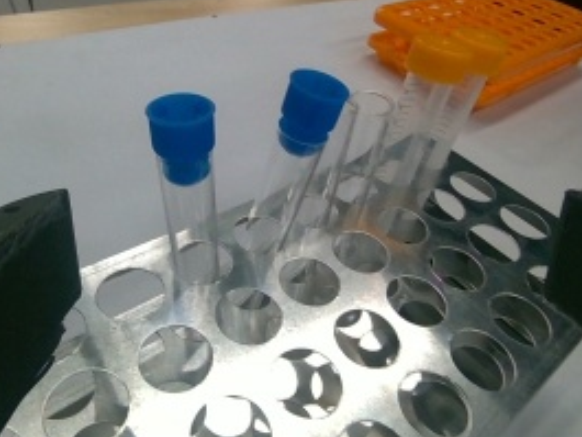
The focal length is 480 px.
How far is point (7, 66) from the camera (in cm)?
34.8
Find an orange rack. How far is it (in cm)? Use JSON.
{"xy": [547, 29], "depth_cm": 44.4}
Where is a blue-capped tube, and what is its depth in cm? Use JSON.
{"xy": [178, 113], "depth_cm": 11.3}
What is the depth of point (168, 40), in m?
0.42
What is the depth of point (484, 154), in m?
0.35
